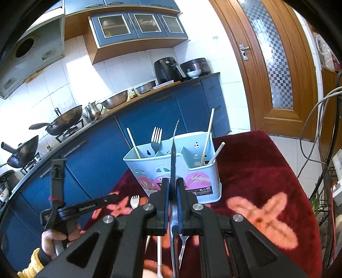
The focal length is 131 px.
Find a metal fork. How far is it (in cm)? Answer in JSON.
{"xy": [156, 137], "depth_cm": 29.5}
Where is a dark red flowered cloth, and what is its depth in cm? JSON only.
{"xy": [260, 171], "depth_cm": 27.8}
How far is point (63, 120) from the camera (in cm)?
57.9
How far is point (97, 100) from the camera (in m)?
1.002
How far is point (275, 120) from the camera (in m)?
1.098
